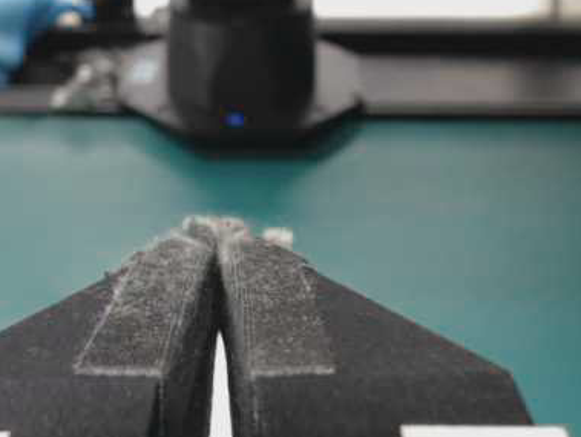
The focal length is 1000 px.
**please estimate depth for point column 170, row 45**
729 mm.

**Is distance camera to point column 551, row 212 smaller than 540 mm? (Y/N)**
N.

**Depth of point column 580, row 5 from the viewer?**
1123 mm.

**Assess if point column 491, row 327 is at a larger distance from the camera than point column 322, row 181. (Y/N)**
N.

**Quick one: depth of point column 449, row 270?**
639 mm.

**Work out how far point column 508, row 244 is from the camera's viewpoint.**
668 mm.

